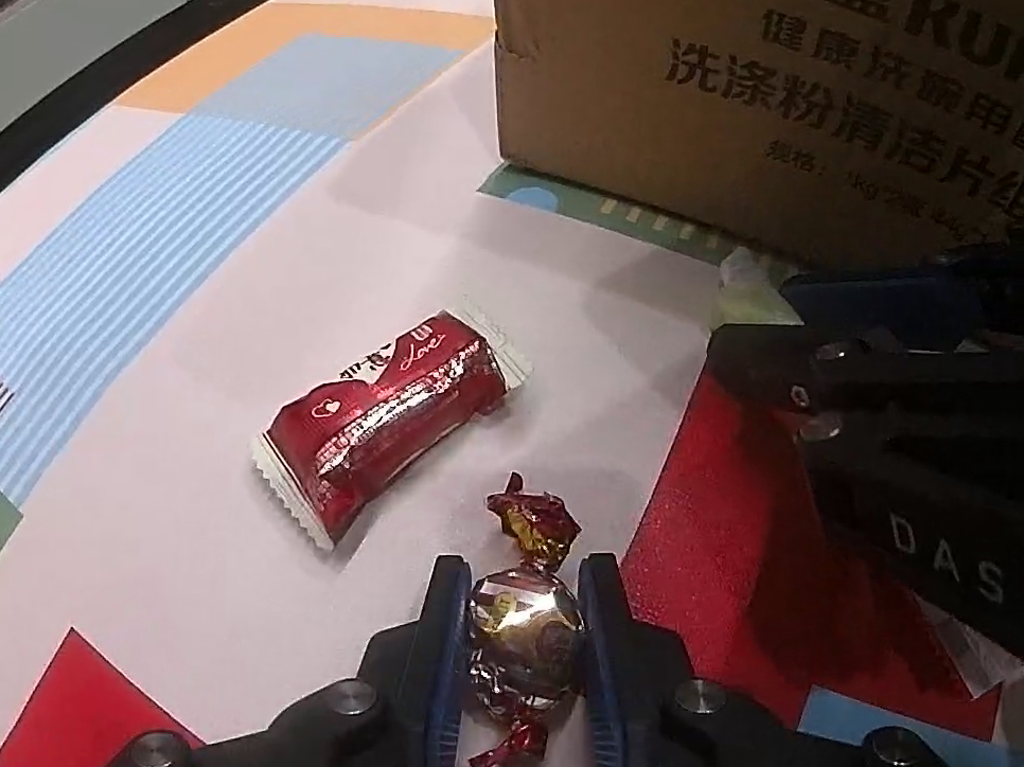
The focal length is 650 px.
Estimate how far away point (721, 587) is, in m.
0.129
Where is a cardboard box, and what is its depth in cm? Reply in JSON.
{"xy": [787, 12], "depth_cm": 12.1}
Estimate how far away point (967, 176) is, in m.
0.127
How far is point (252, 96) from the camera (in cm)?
24.9
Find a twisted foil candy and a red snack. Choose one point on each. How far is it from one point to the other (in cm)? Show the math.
Twisted foil candy: pixel (522, 614), depth ≈ 10.7 cm
Red snack: pixel (339, 442), depth ≈ 12.8 cm
Difference across the image ≈ 4.7 cm
Depth difference = 12.8 - 10.7 = 2.1 cm
Straight-line distance = √(difference across the image² + depth difference²) = √(4.7² + 2.1²) = 5.1 cm
